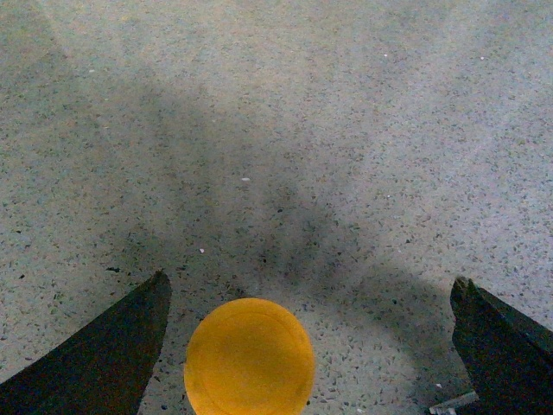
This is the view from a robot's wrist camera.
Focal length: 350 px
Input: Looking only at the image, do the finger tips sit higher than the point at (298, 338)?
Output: Yes
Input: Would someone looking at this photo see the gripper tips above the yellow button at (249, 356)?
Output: Yes
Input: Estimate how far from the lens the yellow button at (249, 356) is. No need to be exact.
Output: ~9 centimetres
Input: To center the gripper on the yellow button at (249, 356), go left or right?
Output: Left
